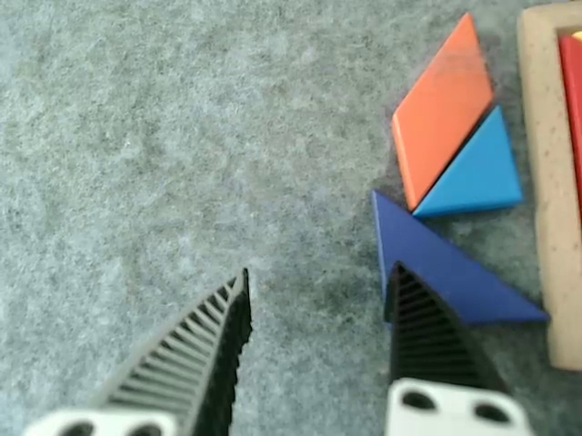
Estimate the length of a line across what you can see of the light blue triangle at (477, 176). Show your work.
Real size ≈ 2.4 cm
Edges: (454, 158), (514, 204)
Size in the image = √((514 - 454)² + (204 - 158)²) = 76 px
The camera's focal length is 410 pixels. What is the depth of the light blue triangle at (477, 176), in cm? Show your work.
Distance = focal length × real size / size in the image = 410 × 2.4 / 76 = 12.9 cm
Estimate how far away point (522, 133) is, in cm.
14.4
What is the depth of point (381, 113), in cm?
15.8
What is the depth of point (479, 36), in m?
0.155
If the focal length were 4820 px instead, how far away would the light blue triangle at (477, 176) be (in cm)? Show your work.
Distance = focal length × real size / size in the image = 4820 × 2.4 / 76 = 152.2 cm
